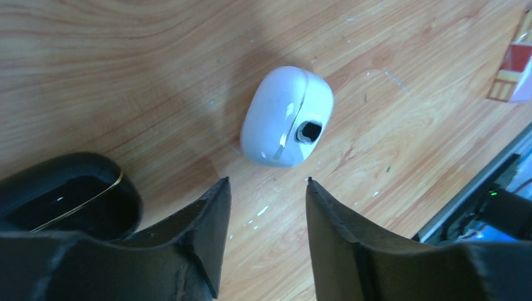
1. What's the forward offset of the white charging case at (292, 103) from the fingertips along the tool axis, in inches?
0.5 inches
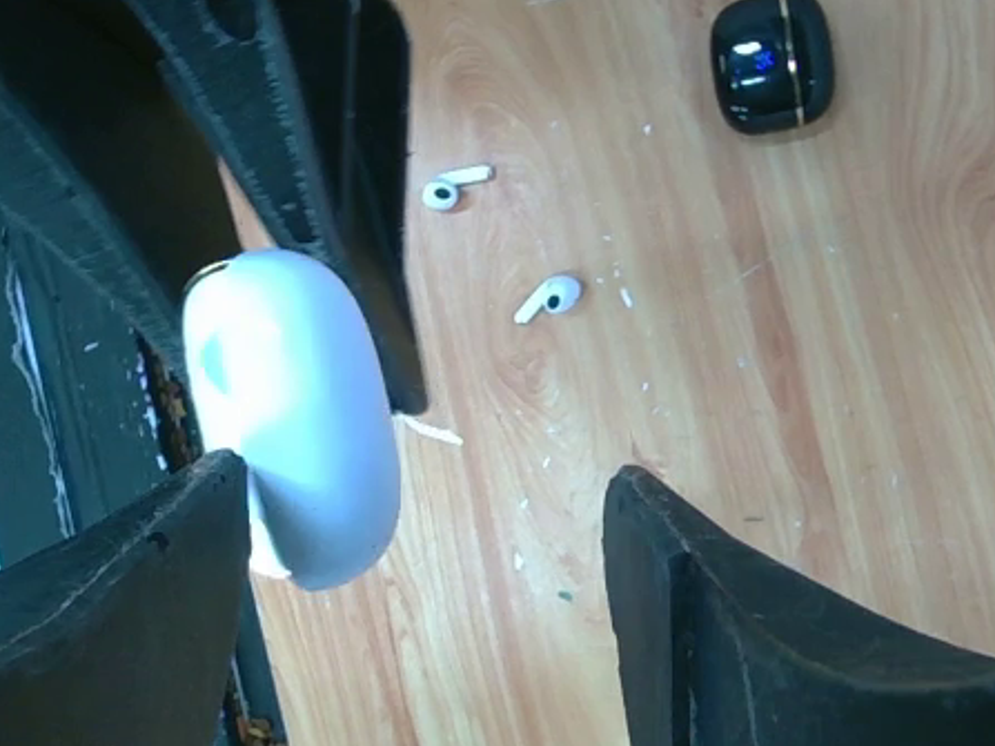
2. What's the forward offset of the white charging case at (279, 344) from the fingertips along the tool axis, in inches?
0.3 inches
